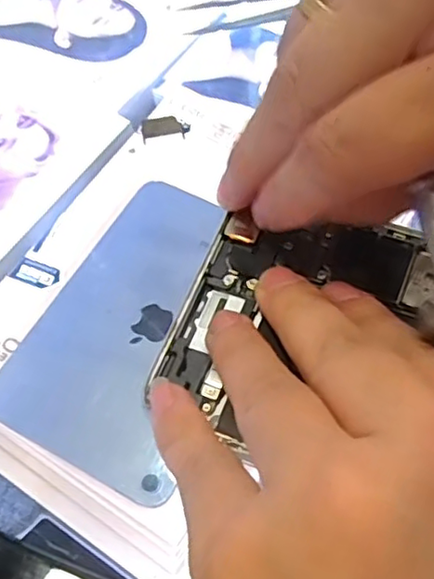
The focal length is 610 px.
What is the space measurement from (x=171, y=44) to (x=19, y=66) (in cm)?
13.2

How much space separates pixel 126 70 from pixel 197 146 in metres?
0.13

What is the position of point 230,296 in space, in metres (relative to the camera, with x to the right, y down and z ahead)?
(0.005, 0.003, 0.172)

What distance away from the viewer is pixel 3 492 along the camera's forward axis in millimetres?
428

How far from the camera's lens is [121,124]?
0.52 m

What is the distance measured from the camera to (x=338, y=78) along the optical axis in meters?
0.13

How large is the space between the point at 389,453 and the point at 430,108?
0.222 ft

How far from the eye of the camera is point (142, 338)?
0.39 m

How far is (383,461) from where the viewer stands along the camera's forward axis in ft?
0.29

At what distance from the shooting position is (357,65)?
129mm

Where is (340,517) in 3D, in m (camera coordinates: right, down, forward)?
(0.018, 0.033, 0.083)

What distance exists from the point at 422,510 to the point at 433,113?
76 mm

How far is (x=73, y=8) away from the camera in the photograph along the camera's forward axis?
1.962 feet

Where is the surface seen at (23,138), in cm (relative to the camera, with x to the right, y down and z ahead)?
(-15.1, -11.5, 51.9)

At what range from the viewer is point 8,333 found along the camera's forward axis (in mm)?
406

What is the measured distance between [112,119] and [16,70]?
10.5 centimetres

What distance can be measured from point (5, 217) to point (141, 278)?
14.2cm

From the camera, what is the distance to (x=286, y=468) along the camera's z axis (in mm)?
96
